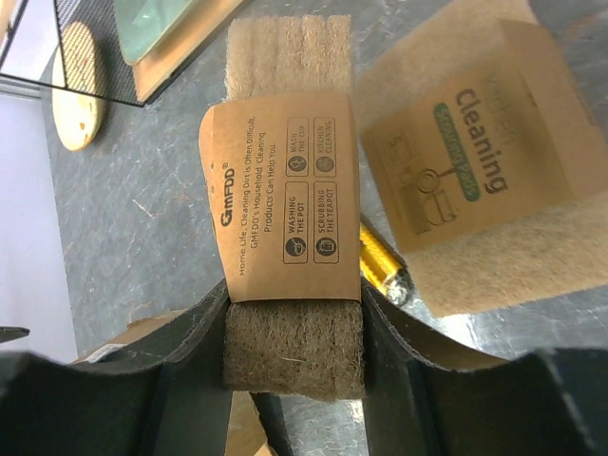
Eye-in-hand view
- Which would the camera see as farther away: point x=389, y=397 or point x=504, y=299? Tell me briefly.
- Point x=504, y=299 sits farther back.
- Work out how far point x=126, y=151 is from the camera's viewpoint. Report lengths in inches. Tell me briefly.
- The depth is 21.2 inches.
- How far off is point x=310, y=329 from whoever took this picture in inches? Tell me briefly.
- It's about 4.4 inches away.
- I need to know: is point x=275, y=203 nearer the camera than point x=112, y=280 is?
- Yes
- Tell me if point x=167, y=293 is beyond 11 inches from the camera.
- Yes
